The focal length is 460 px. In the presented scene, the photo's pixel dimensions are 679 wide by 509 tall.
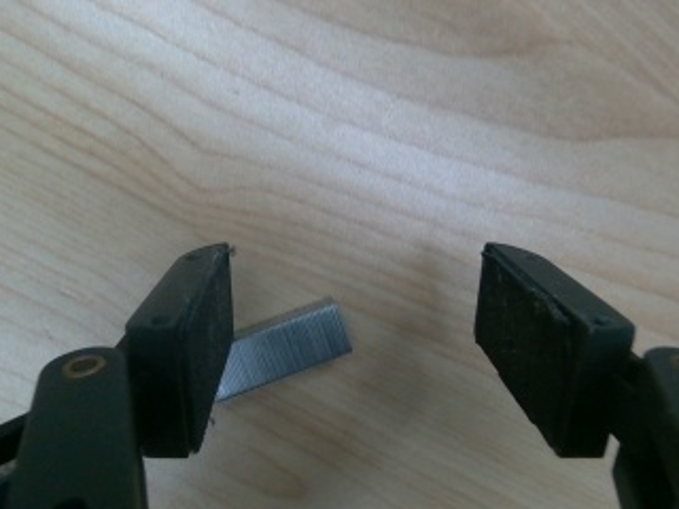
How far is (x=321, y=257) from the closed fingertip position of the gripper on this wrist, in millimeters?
10

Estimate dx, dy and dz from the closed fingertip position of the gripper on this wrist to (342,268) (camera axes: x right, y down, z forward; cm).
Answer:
(-0.3, -0.3, 0.2)

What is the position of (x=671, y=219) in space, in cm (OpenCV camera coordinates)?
(8.9, -0.9, 12.7)

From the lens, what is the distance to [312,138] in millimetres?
110

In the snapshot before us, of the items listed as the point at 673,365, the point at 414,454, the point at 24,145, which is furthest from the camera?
the point at 414,454

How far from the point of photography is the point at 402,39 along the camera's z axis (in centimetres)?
11.1

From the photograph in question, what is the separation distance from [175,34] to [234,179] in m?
0.035

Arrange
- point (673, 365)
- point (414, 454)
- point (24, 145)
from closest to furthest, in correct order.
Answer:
point (673, 365), point (24, 145), point (414, 454)

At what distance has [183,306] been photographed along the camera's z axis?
0.069 m

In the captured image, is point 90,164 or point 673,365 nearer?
point 673,365

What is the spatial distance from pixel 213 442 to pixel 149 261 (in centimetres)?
4.7

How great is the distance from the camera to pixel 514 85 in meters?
0.116

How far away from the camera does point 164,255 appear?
107mm

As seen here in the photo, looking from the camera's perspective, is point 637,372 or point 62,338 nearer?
point 637,372

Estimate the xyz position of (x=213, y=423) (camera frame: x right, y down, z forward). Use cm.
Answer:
(-3.1, 4.2, 11.3)

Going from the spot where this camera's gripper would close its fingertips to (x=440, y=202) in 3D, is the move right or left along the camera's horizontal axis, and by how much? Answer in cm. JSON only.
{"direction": "right", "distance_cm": 2.1}

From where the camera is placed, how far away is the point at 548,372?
7.4cm

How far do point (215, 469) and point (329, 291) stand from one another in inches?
2.10

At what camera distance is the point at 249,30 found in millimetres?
106

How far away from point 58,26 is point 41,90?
1.5 centimetres

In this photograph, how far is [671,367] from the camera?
64 millimetres

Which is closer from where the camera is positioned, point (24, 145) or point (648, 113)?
point (24, 145)

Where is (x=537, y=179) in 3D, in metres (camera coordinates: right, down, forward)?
(0.051, -0.019, 0.120)

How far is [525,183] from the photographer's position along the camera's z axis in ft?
0.392

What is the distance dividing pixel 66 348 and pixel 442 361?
0.092m

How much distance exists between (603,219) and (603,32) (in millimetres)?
47

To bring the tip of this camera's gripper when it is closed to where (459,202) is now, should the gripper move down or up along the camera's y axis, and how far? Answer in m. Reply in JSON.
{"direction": "up", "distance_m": 0.019}
